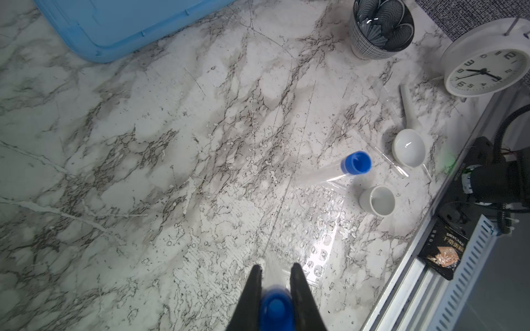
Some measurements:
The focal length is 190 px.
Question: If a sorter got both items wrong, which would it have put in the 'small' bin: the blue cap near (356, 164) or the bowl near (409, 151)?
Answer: The bowl.

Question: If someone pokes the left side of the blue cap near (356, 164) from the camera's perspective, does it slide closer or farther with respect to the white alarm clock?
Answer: Closer.

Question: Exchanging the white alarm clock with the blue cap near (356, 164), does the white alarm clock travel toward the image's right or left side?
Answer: Left.

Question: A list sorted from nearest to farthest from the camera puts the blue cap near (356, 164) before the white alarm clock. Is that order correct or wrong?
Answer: Correct.

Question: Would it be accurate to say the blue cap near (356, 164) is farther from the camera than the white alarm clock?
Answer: No.

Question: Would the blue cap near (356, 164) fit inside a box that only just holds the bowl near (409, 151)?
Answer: Yes.

